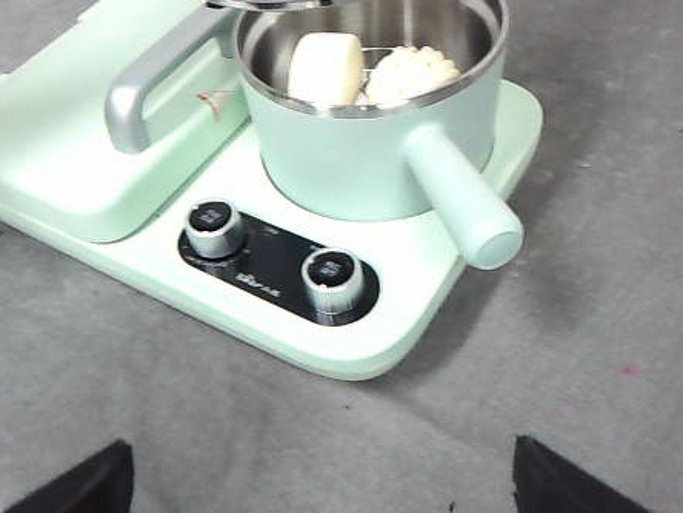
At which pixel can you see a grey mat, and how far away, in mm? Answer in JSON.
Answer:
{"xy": [677, 238], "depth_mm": 461}

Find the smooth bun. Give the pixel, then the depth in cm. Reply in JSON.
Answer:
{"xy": [326, 67], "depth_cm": 42.0}

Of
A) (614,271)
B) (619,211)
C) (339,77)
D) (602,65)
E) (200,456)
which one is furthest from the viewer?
(602,65)

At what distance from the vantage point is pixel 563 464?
0.357ft

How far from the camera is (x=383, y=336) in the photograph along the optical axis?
14.50 inches

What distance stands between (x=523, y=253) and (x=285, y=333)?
0.18 m

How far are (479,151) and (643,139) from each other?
0.17 metres

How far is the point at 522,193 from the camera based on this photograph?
501 millimetres

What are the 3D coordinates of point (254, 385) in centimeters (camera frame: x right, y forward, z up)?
(-5.3, 41.7, -7.9)

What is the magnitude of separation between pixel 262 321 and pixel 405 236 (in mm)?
99

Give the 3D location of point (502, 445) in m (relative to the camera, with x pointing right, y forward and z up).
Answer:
(0.088, 0.379, -0.104)

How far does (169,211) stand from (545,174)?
26.7cm

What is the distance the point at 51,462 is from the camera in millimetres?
396

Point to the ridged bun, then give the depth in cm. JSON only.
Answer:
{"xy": [414, 77], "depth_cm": 41.6}

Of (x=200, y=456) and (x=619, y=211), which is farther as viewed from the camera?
(x=619, y=211)

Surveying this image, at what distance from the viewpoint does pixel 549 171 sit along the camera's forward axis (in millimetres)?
512

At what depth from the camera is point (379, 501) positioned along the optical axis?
36.4cm

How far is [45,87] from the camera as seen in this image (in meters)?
0.48

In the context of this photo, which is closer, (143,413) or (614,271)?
(143,413)

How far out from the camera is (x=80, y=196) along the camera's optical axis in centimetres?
41.5
